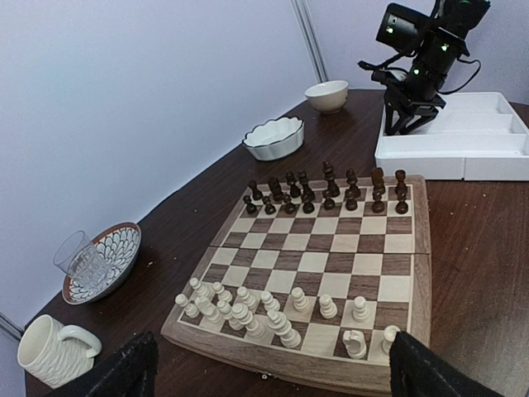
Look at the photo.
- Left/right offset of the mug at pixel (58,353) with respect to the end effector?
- left by 28.3cm
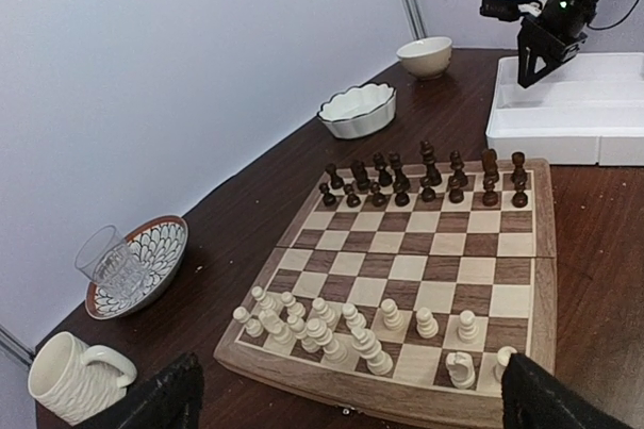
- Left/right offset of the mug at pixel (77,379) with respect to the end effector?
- left by 28.1cm
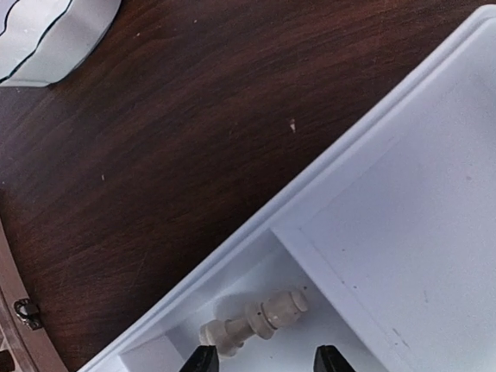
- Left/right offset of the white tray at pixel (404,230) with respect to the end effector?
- right by 5.1cm
